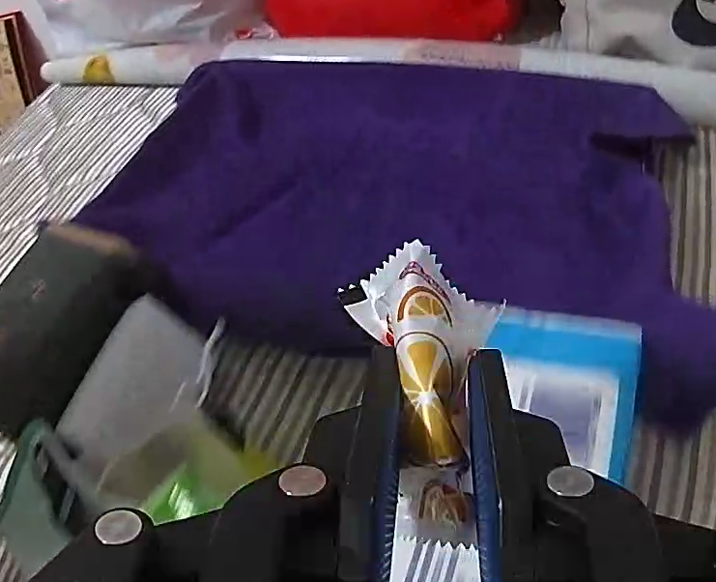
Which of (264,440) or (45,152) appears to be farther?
(45,152)

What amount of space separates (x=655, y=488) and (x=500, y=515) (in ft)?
0.630

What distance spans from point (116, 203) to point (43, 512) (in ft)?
0.687

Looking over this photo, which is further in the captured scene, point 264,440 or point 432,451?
point 264,440

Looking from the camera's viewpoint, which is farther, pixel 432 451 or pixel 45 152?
pixel 45 152

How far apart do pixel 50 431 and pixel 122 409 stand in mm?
36

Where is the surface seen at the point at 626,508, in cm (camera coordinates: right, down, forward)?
(3.4, 3.0, 6.9)

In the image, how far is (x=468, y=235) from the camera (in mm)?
321

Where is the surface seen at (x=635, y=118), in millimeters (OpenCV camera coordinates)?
(163, -100, 312)

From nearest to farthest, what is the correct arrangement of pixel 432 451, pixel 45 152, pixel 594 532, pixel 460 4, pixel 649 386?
pixel 594 532 < pixel 432 451 < pixel 649 386 < pixel 460 4 < pixel 45 152

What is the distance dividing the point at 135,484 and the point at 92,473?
0.068 ft

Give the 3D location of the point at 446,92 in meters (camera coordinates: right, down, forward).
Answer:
(0.058, -0.133, 0.380)

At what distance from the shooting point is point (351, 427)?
93mm

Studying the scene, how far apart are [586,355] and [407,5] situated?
354 millimetres

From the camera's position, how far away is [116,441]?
0.239m

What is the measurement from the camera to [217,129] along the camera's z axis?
0.420m

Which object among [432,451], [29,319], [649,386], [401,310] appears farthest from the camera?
[29,319]

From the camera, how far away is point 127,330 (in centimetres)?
27.0

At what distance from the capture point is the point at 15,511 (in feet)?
0.749

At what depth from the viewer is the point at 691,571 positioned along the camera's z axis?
61mm

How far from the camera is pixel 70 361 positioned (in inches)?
10.41

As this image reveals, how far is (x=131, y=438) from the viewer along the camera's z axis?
0.783 ft

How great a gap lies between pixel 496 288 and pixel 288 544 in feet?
0.786
